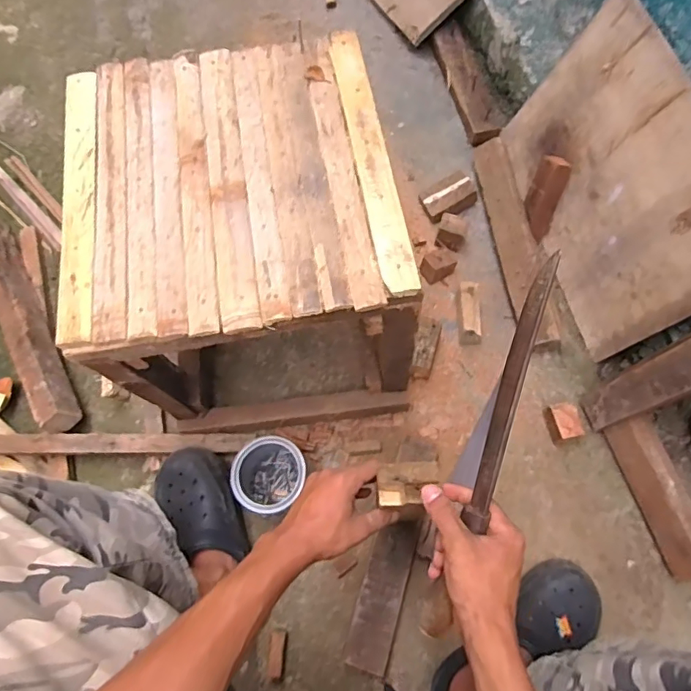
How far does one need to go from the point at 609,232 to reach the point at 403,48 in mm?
647

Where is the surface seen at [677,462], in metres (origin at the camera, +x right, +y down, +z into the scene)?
(0.550, 0.193, 0.869)

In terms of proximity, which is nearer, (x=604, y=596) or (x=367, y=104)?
(x=367, y=104)

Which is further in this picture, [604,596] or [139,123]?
[604,596]

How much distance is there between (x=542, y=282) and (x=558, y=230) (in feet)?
1.938

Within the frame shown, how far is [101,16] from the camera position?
1.310 metres

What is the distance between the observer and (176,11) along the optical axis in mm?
1288

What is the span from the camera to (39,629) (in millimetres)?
380

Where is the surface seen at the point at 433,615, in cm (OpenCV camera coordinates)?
(8.1, 24.8, 48.2)

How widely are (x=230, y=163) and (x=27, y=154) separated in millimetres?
799

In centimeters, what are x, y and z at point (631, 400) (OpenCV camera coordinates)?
(42.6, 8.2, 78.2)

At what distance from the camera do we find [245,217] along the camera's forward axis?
0.577m

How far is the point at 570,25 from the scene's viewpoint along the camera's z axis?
0.967m

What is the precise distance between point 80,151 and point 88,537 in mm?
436

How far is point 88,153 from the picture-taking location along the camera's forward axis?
61.9 cm

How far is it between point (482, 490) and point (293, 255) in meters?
0.298

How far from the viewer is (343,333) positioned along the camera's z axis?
96.4cm

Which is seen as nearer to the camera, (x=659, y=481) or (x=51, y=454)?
(x=659, y=481)

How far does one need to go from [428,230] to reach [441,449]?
0.416 m

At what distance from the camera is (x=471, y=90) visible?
1.091 m

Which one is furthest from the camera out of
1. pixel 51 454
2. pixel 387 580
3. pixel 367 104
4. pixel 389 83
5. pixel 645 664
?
pixel 389 83

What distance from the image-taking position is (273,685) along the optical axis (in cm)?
77.0

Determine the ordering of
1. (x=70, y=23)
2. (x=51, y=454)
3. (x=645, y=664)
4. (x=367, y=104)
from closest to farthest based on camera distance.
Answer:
(x=645, y=664), (x=367, y=104), (x=51, y=454), (x=70, y=23)
